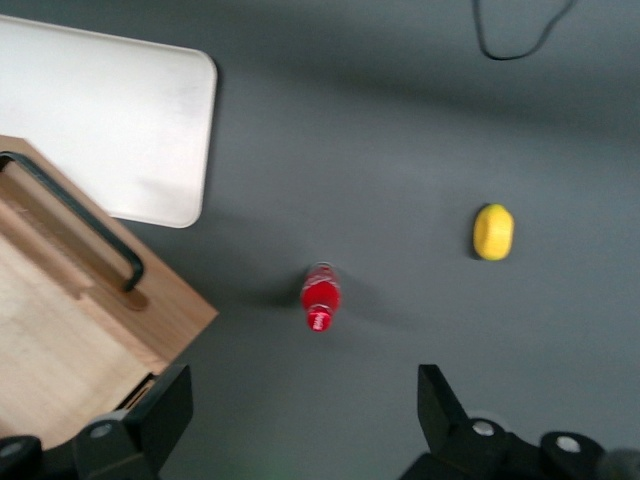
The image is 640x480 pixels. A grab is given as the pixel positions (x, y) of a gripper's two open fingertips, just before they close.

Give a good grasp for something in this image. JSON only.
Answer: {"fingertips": [[463, 236], [518, 229]]}

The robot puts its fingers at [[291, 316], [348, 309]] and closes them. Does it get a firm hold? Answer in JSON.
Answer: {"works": true}

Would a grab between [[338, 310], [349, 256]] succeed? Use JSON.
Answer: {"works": false, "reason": "finger_hits_object"}

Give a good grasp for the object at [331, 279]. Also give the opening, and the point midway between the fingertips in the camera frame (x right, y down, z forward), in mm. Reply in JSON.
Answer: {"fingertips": [[290, 308], [349, 310]], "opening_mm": 73, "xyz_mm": [-6, 85, 475]}

